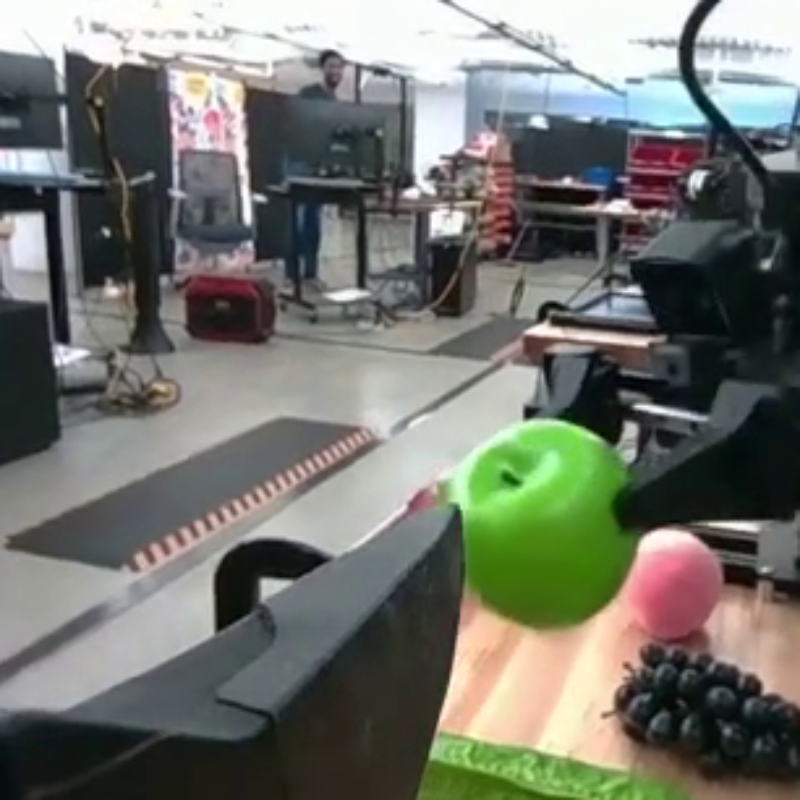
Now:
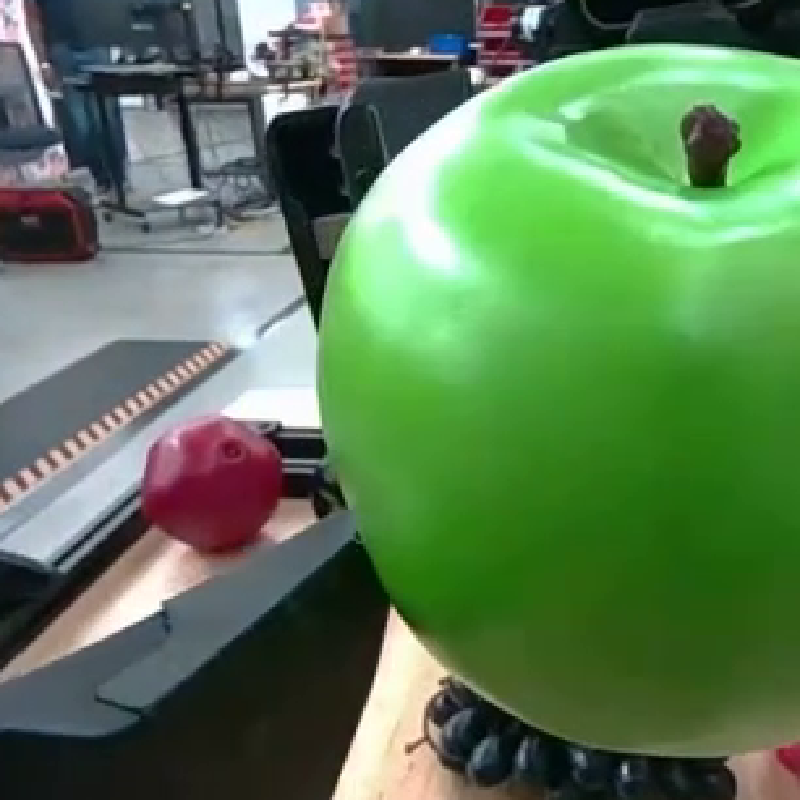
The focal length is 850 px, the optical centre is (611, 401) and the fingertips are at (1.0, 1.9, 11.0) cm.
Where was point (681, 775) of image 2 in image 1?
[795, 754]
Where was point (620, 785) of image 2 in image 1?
[754, 754]
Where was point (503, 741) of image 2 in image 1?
[673, 715]
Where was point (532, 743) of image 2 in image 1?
[694, 718]
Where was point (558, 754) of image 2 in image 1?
[712, 728]
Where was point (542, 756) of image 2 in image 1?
[700, 728]
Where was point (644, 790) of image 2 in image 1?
[770, 760]
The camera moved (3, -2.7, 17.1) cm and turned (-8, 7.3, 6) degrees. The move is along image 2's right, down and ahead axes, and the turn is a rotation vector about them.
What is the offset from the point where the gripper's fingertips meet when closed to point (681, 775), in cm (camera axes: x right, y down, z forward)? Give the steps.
Match in image 1: (795, 754)
Lens distortion: small
Without the rotation = (795, 754) rotated by (8, -7.3, -6) degrees = (706, 602)
Parallax in y = 602 − 775 = -173 px
Pixels from centre = 602 − 401 = 201 px
Depth = (focal length × move down − pixels from centre × move ahead) / parallax = (850 × (-2.7) − 201 × 17.1) / (-173) = (-2295 − 3437.1) / (-173) = -5732.1 / (-173) = 33.1 cm
Right of the camera = (x − centre x) × depth / focal length = (681 − 611) × 33.1 / 850 = 2.7 cm
Down from the camera = (y − centre y) × depth / focal length = (775 − 401) × 33.1 / 850 = 14.6 cm
Offset = (right, down, depth) − fingertips = (2.7, 14.6, 33.1) − (1.0, 1.9, 11.0) = (1.7, 12.7, 22.1) cm
Between the fingers? no
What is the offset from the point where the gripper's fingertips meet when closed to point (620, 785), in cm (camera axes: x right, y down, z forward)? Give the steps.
Match in image 1: (754, 754)
Lens distortion: small
Without the rotation = (754, 754) rotated by (8, -7.3, -6) degrees = (668, 607)
Parallax in y = 607 − 785 = -178 px
Pixels from centre = 607 − 401 = 206 px
Depth = (focal length × move down − pixels from centre × move ahead) / parallax = (850 × (-2.7) − 206 × 17.1) / (-178) = (-2295 − 3522.6) / (-178) = -5817.6 / (-178) = 32.7 cm
Right of the camera = (x − centre x) × depth / focal length = (620 − 611) × 32.7 / 850 = 0.3 cm
Down from the camera = (y − centre y) × depth / focal length = (785 − 401) × 32.7 / 850 = 14.8 cm
Offset = (right, down, depth) − fingertips = (0.3, 14.8, 32.7) − (1.0, 1.9, 11.0) = (-0.7, 12.9, 21.7) cm
Between the fingers? no
